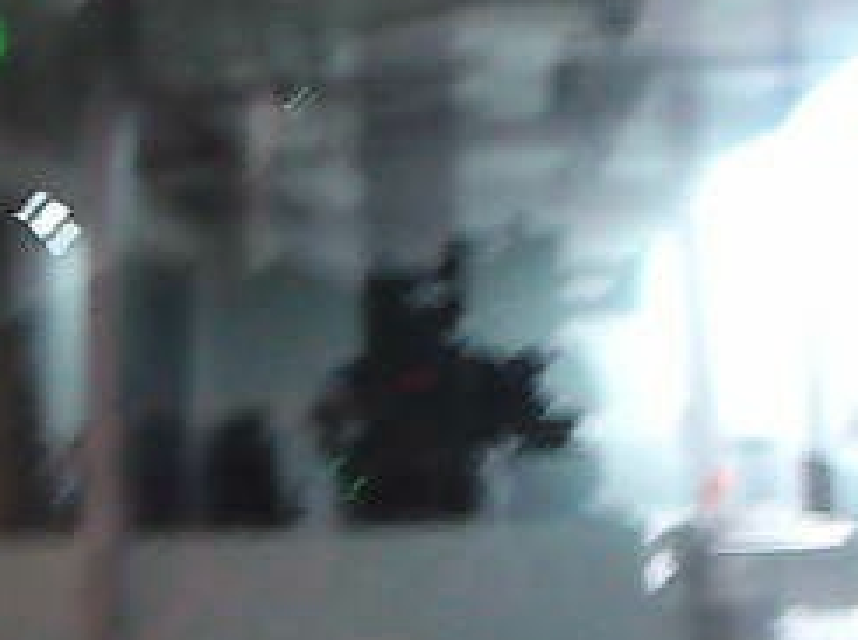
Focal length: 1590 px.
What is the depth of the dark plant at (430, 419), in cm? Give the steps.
Actual span: about 33.5 cm
Edges: (365, 331), (486, 494)
Apparent span = sqrt((486 - 365)^2 + (494 - 331)^2) = 203 px
Depth = focal length * actual span / apparent span = 1590 * 33.5 / 203 = 262.4 cm
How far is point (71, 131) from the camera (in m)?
2.82
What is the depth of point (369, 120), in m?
2.75
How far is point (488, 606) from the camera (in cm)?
254.9
